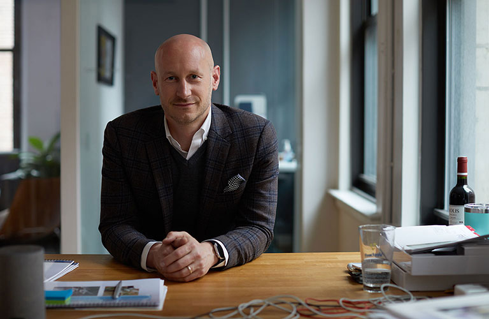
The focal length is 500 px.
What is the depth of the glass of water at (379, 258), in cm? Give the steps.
Edge pixels: (376, 224), (376, 292)
True size ~ 16.7 cm
Size in pixels = 292 - 224 = 68 px
Distance = focal length * true size / size in pixels = 500 * 16.7 / 68 = 122.8 cm
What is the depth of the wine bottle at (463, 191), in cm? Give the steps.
Edge pixels: (462, 156), (462, 224)
True size ~ 21.3 cm
Size in pixels = 224 - 156 = 68 px
Distance = focal length * true size / size in pixels = 500 * 21.3 / 68 = 156.6 cm
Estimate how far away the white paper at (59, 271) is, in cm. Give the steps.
Edge pixels: (43, 265), (78, 265)
True size ~ 9.8 cm
Size in pixels = 78 - 43 = 35 px
Distance = focal length * true size / size in pixels = 500 * 9.8 / 35 = 140.0 cm
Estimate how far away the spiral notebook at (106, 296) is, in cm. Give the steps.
Edge pixels: (44, 289), (166, 290)
True size ~ 28.2 cm
Size in pixels = sqrt((166 - 44)**2 + (290 - 289)**2) = 122 px
Distance = focal length * true size / size in pixels = 500 * 28.2 / 122 = 115.6 cm
